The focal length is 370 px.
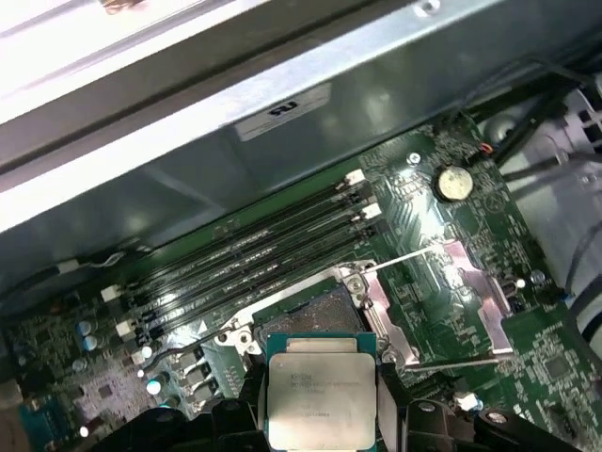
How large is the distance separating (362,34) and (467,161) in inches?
6.90

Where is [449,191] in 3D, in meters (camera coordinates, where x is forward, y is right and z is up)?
(0.215, 0.087, 0.023)

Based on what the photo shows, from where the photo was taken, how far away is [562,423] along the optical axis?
0.701ft

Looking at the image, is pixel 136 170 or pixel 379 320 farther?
pixel 379 320

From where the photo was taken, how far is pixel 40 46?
244mm

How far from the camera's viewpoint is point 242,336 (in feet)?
0.69

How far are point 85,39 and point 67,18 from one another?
1.9 centimetres

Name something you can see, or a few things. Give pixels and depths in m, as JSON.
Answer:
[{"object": "cpu", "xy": [322, 386], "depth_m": 0.148}, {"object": "round coin battery", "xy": [453, 180], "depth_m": 0.216}, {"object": "plate", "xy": [470, 283], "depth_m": 0.174}, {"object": "open socket", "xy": [315, 315], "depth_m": 0.214}]

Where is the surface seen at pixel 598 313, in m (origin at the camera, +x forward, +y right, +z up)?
(0.225, 0.183, -0.050)

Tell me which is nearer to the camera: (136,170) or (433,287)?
(136,170)

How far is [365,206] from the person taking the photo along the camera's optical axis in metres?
0.22

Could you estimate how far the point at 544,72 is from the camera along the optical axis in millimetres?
233

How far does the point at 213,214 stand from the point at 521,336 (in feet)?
0.63

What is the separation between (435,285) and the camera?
0.717 ft

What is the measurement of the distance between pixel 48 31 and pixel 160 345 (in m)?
0.22

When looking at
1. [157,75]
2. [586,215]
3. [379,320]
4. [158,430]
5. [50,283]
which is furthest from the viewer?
[586,215]

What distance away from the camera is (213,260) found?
217 mm

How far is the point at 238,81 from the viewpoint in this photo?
0.07 m
